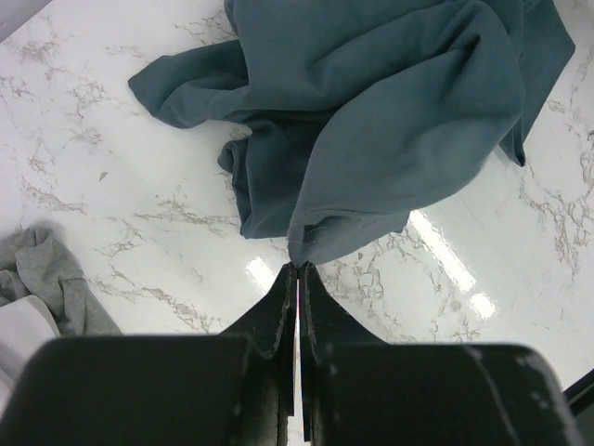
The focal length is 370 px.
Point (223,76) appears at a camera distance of 37.1 cm.
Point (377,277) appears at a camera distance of 41.4 cm.
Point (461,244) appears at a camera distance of 41.4 cm.
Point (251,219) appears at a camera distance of 37.2 cm.
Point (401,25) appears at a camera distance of 35.8 cm.
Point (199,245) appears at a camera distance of 40.4 cm.
